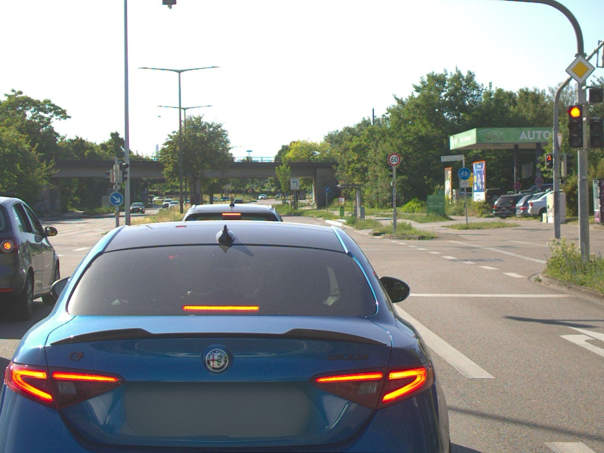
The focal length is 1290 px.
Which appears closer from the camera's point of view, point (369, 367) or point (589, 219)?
point (369, 367)

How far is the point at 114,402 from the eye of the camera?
180 inches

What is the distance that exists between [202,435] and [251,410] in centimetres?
19

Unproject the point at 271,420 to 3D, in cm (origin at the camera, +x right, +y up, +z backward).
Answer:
(-11, -68, -459)

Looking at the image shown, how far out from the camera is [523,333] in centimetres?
1539

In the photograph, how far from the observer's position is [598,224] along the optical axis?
56.8 metres

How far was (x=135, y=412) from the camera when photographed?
458 centimetres

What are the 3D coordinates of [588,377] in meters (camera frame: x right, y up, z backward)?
(2.55, -1.33, -11.58)

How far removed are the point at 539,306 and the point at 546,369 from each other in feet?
24.3

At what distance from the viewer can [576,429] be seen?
8.88 m

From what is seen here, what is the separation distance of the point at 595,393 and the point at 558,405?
784mm

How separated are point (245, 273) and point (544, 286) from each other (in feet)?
61.7

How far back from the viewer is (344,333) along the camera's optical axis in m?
4.90

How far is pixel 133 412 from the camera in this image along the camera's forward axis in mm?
4606

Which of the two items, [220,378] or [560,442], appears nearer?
[220,378]

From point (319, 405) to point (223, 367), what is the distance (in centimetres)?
38

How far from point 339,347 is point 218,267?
1.76 feet

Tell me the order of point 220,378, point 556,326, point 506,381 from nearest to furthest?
point 220,378
point 506,381
point 556,326

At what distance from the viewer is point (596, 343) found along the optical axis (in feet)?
47.3

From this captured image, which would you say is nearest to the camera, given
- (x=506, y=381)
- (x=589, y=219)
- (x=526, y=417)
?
(x=526, y=417)

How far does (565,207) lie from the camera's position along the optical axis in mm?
61473

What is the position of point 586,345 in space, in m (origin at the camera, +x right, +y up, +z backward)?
(3.13, -1.30, -14.29)

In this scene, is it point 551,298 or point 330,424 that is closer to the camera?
point 330,424
